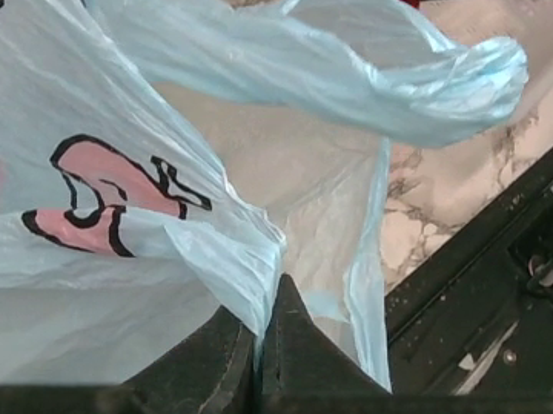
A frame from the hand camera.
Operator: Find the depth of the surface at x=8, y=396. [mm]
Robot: Somewhere near 34 mm.
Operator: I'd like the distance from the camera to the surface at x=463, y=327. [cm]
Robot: It's 48.9 cm away.
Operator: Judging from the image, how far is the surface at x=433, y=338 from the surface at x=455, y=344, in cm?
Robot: Around 2.2 cm.
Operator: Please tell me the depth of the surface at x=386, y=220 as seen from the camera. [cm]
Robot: It's about 50.2 cm away.
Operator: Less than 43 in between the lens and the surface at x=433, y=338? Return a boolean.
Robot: true
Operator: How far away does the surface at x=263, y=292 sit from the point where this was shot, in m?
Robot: 0.114 m or so.
